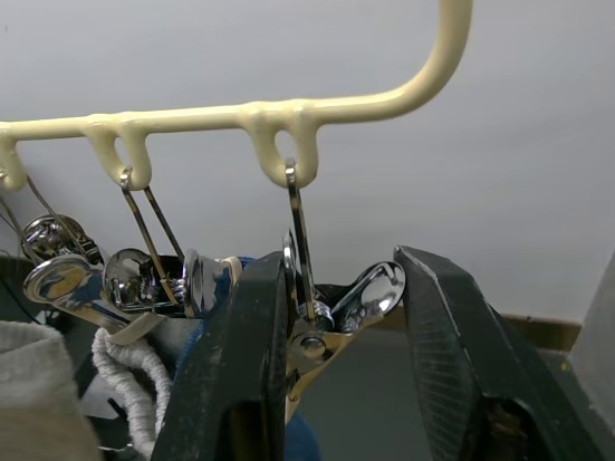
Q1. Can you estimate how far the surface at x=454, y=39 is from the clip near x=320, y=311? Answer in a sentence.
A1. They're about 6.7cm apart.

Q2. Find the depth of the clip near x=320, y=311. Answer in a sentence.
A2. It's 10.8cm away.

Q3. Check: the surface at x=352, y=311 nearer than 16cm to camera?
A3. yes

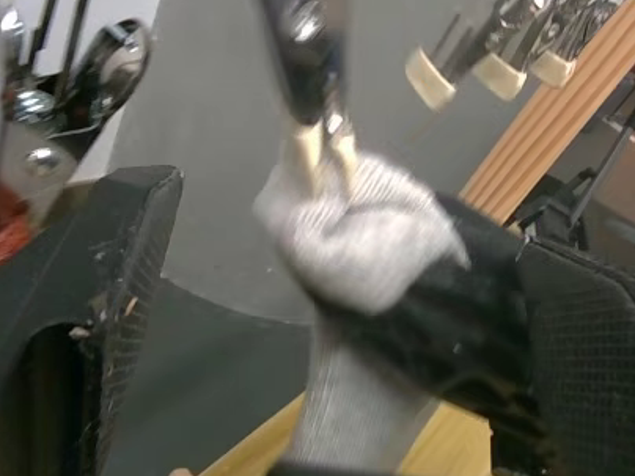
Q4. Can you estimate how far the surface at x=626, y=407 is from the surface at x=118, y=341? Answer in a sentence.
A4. They're about 5.8cm apart.

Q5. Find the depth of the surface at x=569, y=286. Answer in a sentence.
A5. It's 8.9cm away.

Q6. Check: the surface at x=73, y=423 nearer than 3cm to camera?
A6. no

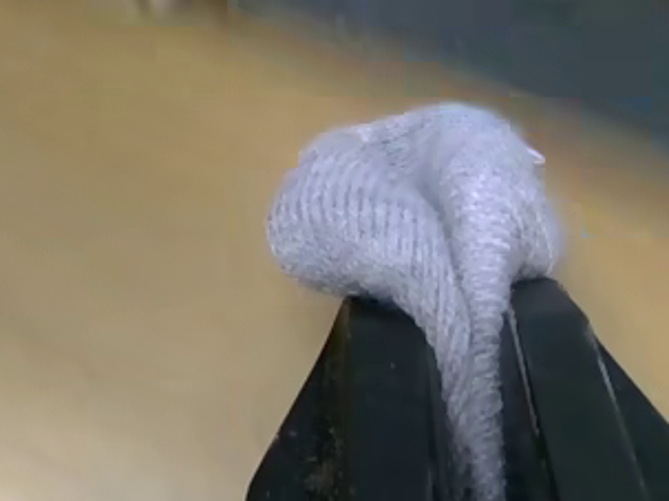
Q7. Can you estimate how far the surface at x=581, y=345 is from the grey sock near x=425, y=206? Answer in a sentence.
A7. They're about 2.3cm apart.

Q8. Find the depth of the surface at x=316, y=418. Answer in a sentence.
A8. It's 7.5cm away.

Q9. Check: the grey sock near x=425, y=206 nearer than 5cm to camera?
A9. no

